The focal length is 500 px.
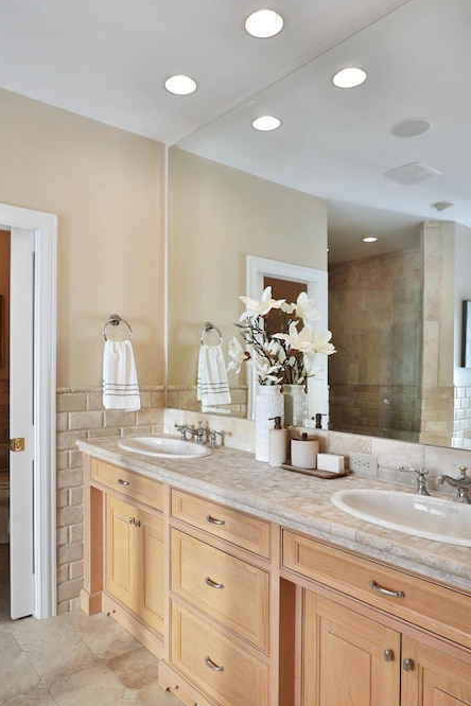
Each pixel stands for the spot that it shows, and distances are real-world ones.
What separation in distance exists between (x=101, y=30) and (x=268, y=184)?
0.97 m

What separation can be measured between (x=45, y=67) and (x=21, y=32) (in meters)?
0.24

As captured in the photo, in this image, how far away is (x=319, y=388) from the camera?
2149 millimetres

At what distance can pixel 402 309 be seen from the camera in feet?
6.29

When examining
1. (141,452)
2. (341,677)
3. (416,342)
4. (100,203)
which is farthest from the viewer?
(100,203)

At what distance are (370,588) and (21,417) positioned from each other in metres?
1.90

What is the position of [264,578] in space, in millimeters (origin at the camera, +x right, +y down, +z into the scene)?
(90, 715, 1555)

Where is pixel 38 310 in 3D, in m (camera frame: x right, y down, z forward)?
(-1.02, -0.22, 2.49)

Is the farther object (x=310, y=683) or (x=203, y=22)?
(x=203, y=22)

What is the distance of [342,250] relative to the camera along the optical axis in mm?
2103

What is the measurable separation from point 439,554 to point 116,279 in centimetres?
222

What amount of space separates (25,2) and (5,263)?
240cm

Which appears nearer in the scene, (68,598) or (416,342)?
(416,342)

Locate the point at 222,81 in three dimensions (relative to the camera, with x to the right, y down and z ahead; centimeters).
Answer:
(-7, -130, 242)

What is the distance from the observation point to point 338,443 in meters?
2.04

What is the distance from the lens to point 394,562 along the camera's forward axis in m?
1.21

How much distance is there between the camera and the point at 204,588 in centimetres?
180

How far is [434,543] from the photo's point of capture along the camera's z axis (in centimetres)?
120

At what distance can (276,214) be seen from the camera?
7.99ft

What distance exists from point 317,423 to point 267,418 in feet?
0.72

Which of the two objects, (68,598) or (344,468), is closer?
(344,468)

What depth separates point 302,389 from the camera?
2.20 meters

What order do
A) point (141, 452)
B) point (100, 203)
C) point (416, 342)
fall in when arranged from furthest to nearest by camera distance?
point (100, 203), point (141, 452), point (416, 342)
